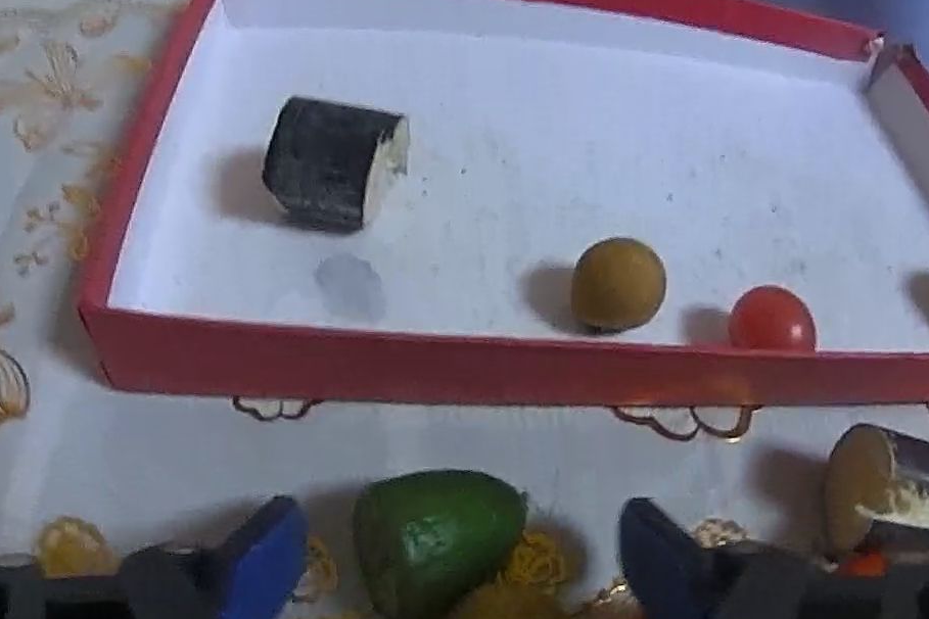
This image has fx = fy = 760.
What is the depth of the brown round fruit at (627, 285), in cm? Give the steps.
Physical size ≈ 2.7 cm
Edge pixels: (570, 285), (666, 285)
Size in the image = 666 - 570 = 96 px
Depth = focal length · physical size / size in the image = 760 · 2.7 / 96 = 21.4 cm
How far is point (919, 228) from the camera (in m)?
0.279
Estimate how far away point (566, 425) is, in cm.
19.6
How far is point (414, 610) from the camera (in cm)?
14.4
